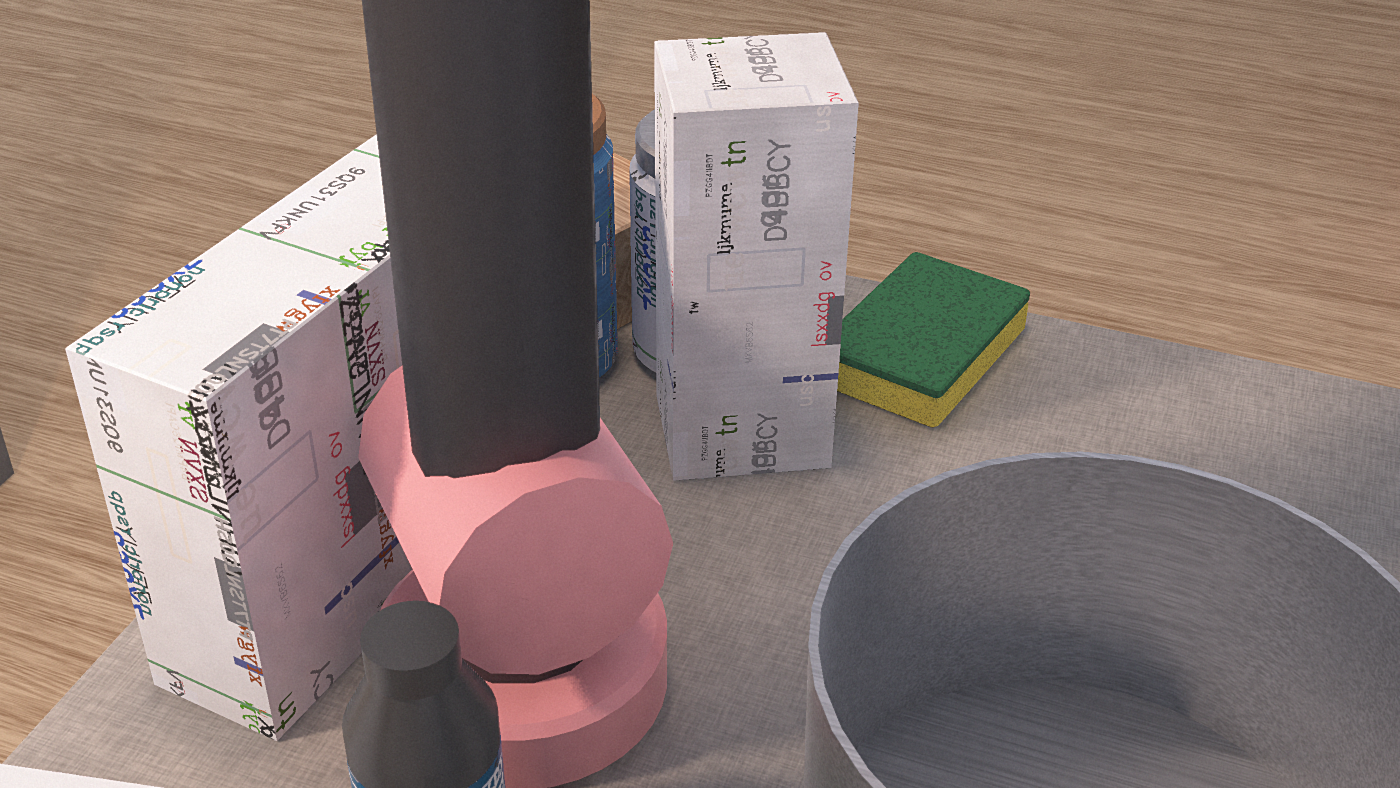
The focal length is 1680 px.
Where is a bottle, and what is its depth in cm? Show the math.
Pixel: (420, 707)
Opposite edges: (353, 694), (493, 694)
Span in pixels = 493 - 353 = 140 px
Actual span ≈ 4.4 cm
Depth = focal length · actual span / span in pixels = 1680 · 4.4 / 140 = 52.8 cm
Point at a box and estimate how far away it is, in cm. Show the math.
Pixel: (750, 250)
Opposite edges: (756, 36), (758, 473)
Span in pixels = √((758 - 756)² + (473 - 36)²) = 437 px
Actual span ≈ 19.6 cm
Depth = focal length · actual span / span in pixels = 1680 · 19.6 / 437 = 75.4 cm
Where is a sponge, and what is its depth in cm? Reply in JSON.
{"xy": [927, 337], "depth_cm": 81.3}
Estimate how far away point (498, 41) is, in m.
0.464
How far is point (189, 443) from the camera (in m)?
0.556
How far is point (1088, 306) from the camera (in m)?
2.472
